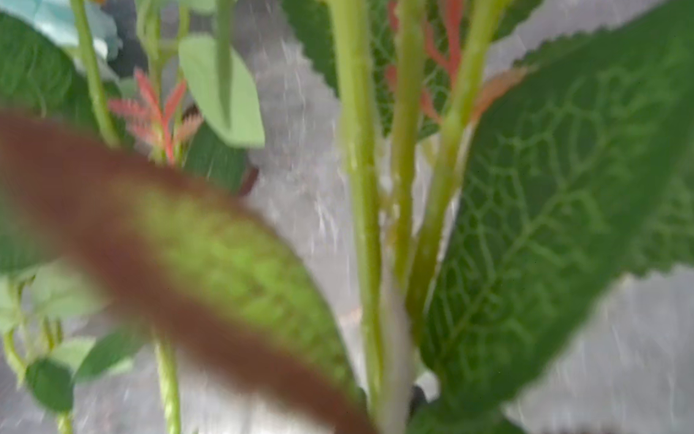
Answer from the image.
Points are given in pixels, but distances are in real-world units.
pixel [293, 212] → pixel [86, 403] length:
15.0 centimetres
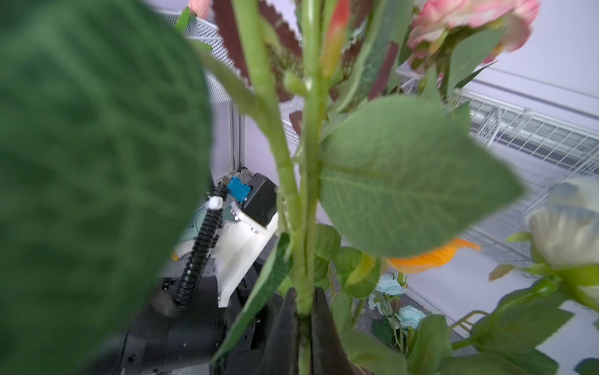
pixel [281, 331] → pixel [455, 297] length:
50.8 centimetres
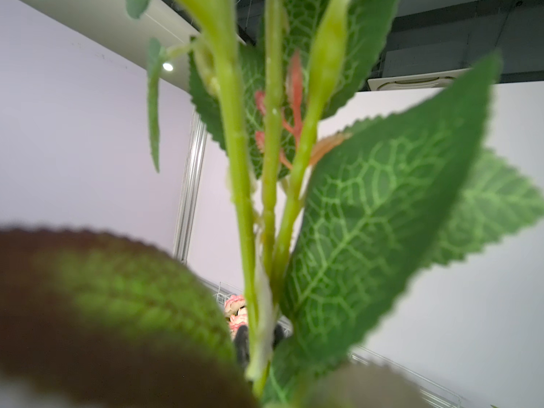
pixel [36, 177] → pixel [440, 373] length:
91.1 centimetres
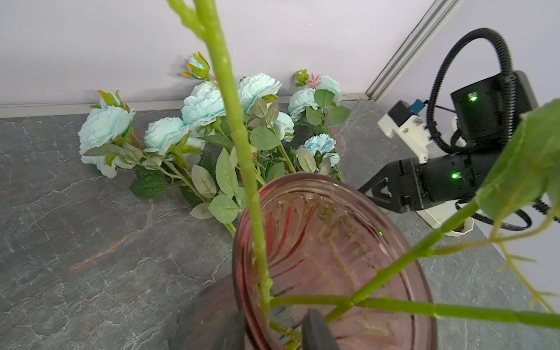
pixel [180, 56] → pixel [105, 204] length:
22.7 centimetres
